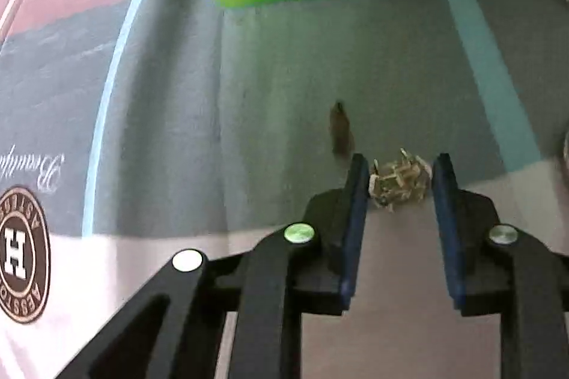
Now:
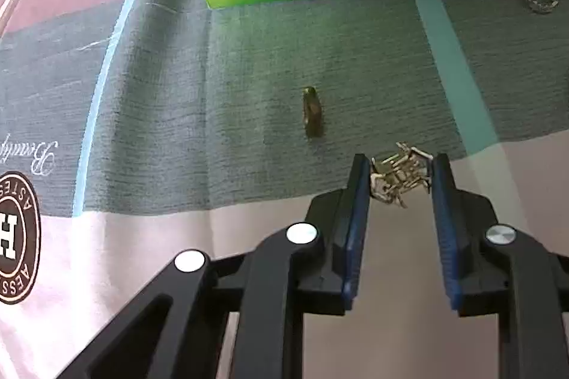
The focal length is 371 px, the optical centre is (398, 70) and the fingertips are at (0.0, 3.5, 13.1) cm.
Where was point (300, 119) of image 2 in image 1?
[324, 135]
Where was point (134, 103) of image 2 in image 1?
[143, 115]
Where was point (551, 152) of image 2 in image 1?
out of view
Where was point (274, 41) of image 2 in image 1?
[294, 45]
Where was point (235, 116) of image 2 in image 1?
[253, 131]
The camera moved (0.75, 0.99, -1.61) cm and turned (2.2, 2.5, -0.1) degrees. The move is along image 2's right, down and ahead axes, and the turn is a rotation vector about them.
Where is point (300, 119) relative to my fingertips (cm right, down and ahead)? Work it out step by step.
Match in image 1: (324, 135)
Lens distortion: small
Without the rotation = (324, 135) rotated by (-2.2, -2.5, 0.1) degrees = (306, 150)
Shift in y = 150 - 119 = 31 px
Pixels from centre = 150 - 70 = 80 px
Depth = (focal length * move down - pixels from centre * move ahead) / shift = (371 * 0.99 - 80 * (-1.61)) / 31 = (367.29 - (-128.8)) / 31 = 496.09 / 31 = 16.0 cm
Right of the camera ~ -4.4 cm
Down from the camera ~ 2.2 cm
Offset = (right, down, depth) - fingertips = (-4.4, 2.2, 16.0) - (0.0, 3.5, 13.1) = (-4.4, -1.3, 2.9) cm
Would closing now pinch that exact spot? no
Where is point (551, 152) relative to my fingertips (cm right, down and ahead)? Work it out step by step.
Match in image 1: out of view, so can't triangulate
Depth by eye ~ 15.7 cm
Right of the camera ~ 7.0 cm
Down from the camera ~ 3.8 cm
Offset = (right, down, depth) - fingertips = (7.0, 3.8, 15.7) - (0.0, 3.5, 13.1) = (7.0, 0.3, 2.6) cm
Would closing now pinch that exact spot? no
